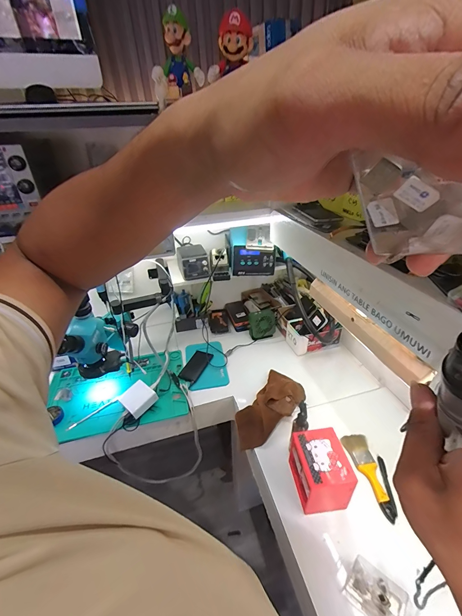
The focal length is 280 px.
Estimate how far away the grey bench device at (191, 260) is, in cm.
101.4
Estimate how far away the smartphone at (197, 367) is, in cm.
100.8
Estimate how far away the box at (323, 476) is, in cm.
65.6
